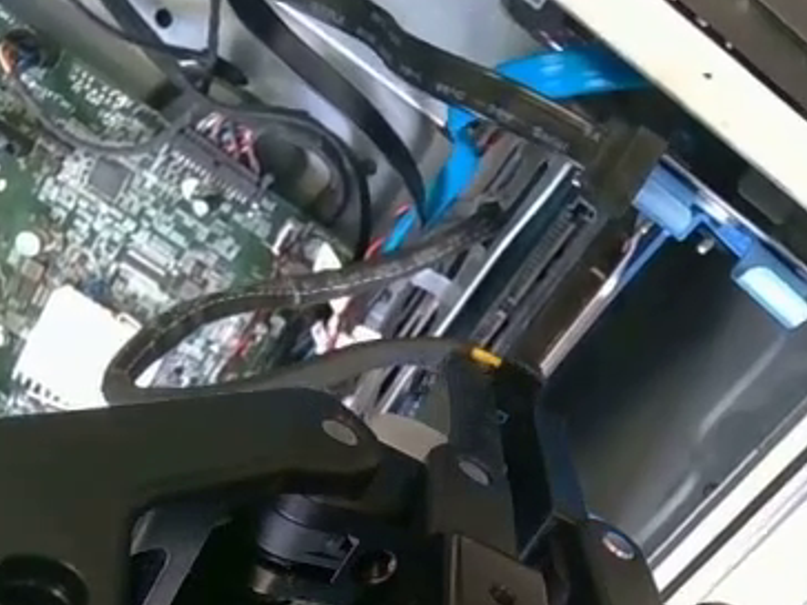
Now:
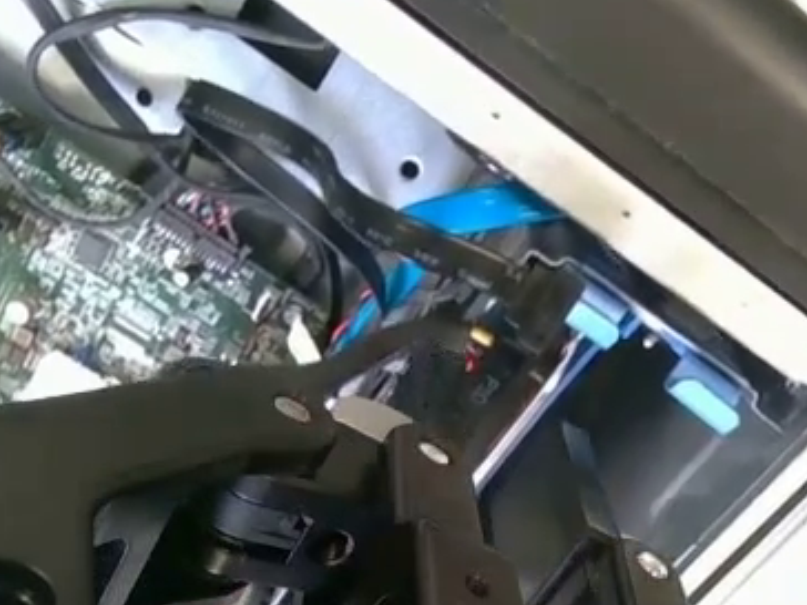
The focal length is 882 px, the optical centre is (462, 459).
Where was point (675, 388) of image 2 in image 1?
[743, 278]
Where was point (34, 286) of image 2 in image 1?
[45, 217]
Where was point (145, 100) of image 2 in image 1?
[164, 21]
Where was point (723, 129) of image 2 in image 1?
out of view
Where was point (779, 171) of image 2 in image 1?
out of view
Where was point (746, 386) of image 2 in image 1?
out of view
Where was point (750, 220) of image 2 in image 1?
out of view
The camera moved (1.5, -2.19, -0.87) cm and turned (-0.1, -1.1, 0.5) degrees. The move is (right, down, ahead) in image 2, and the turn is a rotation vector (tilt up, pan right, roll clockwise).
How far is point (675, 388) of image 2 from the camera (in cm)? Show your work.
Same point in image 1: (743, 278)
Lens distortion: small
With the camera's turn undone = (743, 278) rotated by (0.1, 1.1, -0.5) degrees = (760, 273)
Disparity in y = 273 - 388 = -115 px
Pixels from centre = 273 - 459 = -186 px
Depth = (focal length * move down - pixels from centre * move ahead) / disparity = (882 * (-2.19) - (-186) * (-0.87)) / (-115) = (-1931.58 - 161.82) / (-115) = -2093.4 / (-115) = 18.2 cm
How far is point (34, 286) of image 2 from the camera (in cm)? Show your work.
Same point in image 1: (45, 217)
Lens distortion: small
With the camera's turn undone = (45, 217) rotated by (0.1, 1.1, -0.5) degrees = (63, 221)
Disparity in y = 221 - 286 = -65 px
Pixels from centre = 221 - 459 = -238 px
Depth = (focal length * move down - pixels from centre * move ahead) / disparity = (882 * (-2.19) - (-238) * (-0.87)) / (-65) = (-1931.58 - 207.06) / (-65) = -2138.64 / (-65) = 32.9 cm
